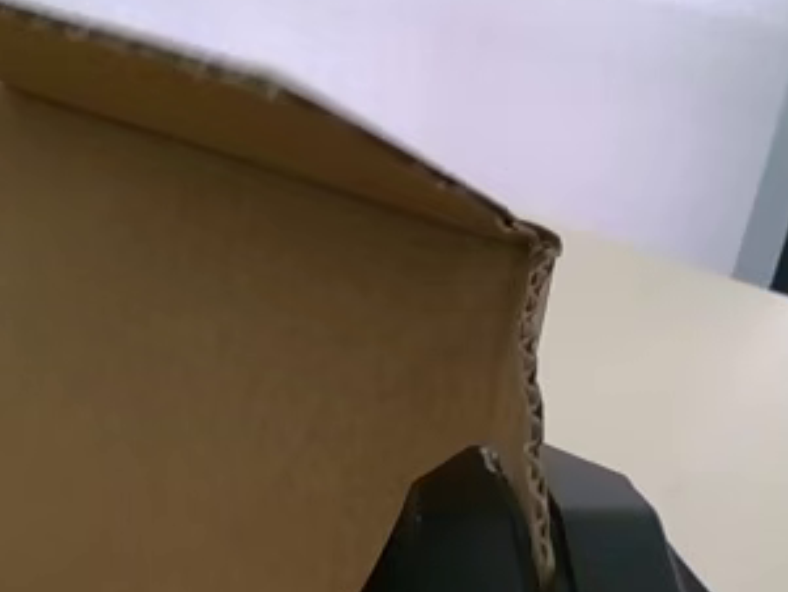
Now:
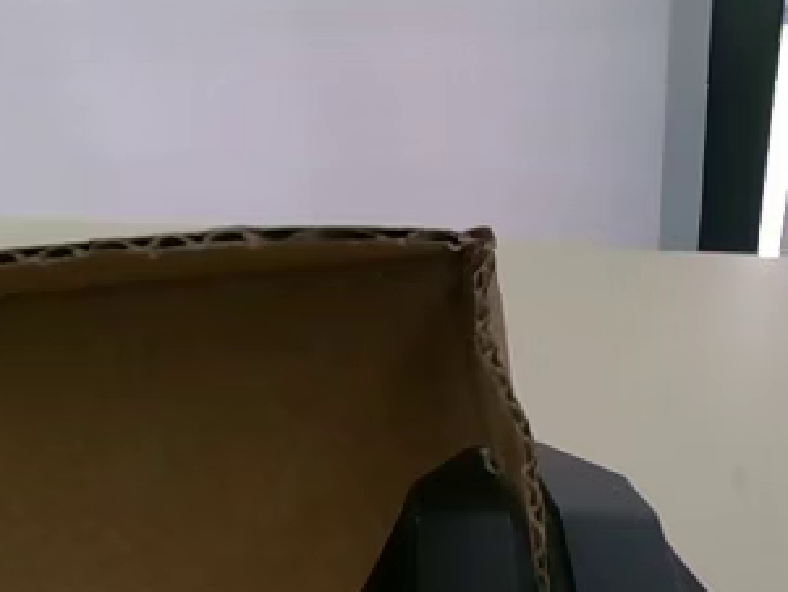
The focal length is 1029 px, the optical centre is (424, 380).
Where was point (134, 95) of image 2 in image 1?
[272, 9]
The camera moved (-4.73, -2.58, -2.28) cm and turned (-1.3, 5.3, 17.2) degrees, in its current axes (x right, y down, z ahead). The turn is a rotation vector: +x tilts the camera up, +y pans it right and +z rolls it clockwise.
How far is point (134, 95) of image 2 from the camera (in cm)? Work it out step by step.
Match in image 1: (272, 9)
Lens distortion: small
Corrected for the turn = (272, 9) rotated by (1.3, -5.3, -17.2) degrees = (62, 52)
Disparity in x = 62 - 134 = -72 px
Pixels from centre = 62 - 424 = -362 px
Depth = (focal length · move right - pixels from centre · move ahead) / disparity = (1029 · (-4.73) - (-362) · (-2.28)) / (-72) = (-4867.17 - 825.36) / (-72) = -5692.53 / (-72) = 79.1 cm
